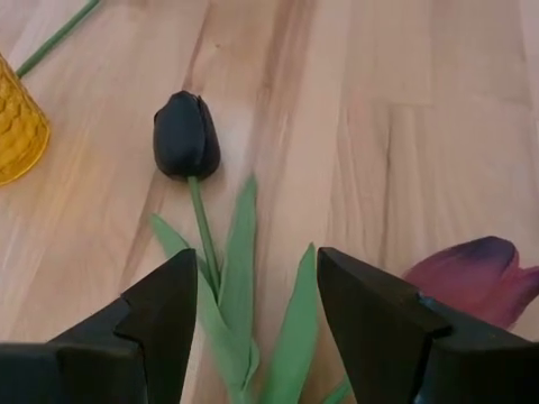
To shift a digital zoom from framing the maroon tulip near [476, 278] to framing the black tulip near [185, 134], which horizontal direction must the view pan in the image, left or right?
left
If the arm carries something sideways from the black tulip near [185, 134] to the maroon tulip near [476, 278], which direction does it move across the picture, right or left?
right
